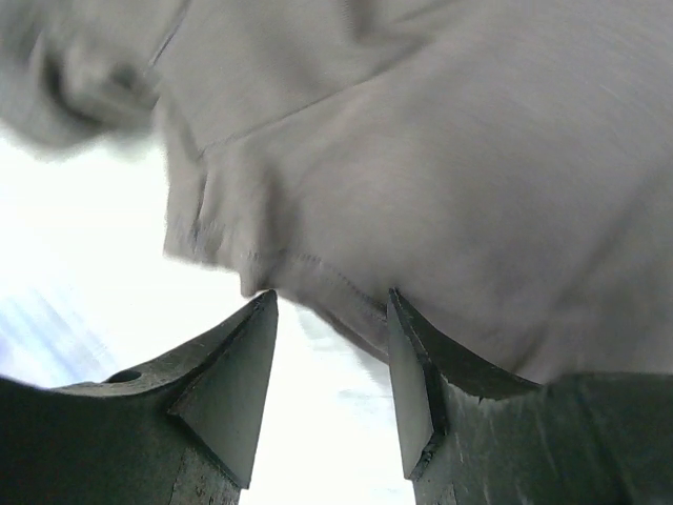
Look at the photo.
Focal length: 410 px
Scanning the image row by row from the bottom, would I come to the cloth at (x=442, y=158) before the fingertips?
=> No.
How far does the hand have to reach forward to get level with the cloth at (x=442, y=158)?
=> Approx. 17 millimeters.
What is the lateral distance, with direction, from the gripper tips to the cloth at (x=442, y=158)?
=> Looks like 34 millimeters right.
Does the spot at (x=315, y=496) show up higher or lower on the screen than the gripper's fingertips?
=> In the frame, the spot at (x=315, y=496) appears lower than the gripper's fingertips.
